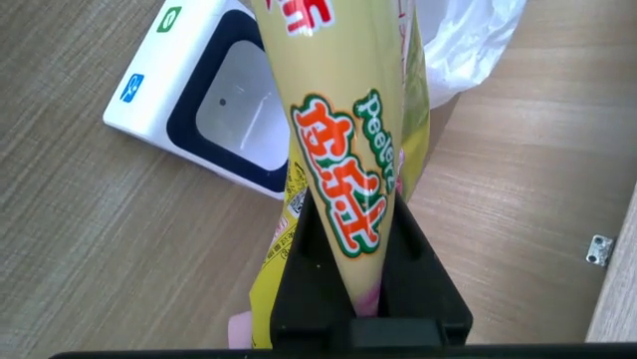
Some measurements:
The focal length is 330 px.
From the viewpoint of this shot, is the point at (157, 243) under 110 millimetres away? no
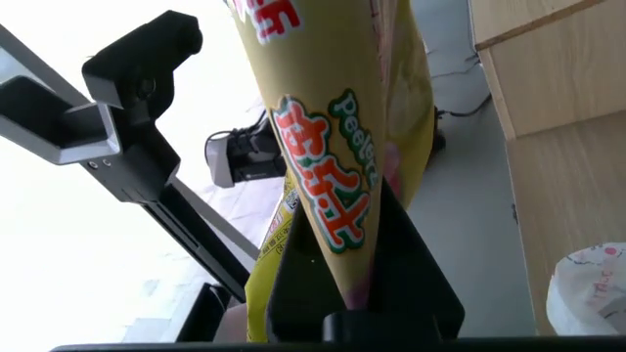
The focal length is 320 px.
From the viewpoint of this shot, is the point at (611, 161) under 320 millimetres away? no
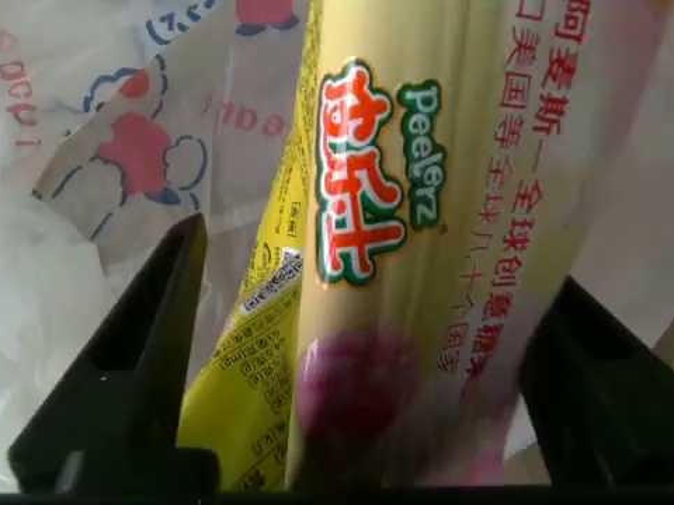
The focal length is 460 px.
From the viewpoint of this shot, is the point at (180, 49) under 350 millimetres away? yes
